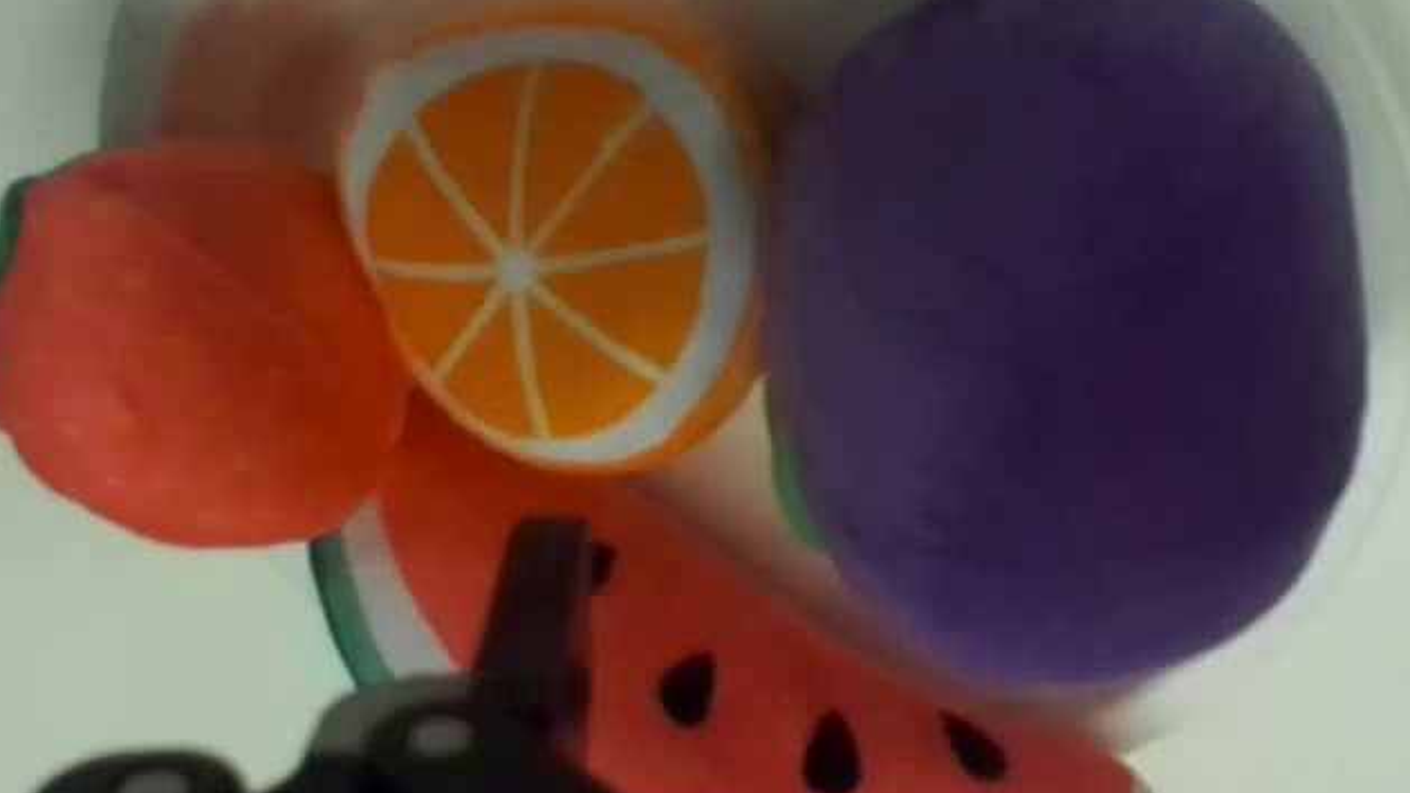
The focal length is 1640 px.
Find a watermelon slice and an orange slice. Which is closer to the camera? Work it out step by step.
Watermelon slice: at (812, 769), depth ≈ 22.4 cm
Orange slice: at (521, 231), depth ≈ 18.5 cm
Depths: 18.5 < 22.4
Closer to the camera: orange slice
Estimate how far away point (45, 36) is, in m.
0.23
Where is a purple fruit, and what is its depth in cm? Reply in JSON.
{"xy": [1070, 321], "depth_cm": 15.9}
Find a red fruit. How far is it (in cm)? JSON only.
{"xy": [196, 343], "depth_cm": 18.8}
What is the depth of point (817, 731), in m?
0.23
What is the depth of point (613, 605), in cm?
22.2
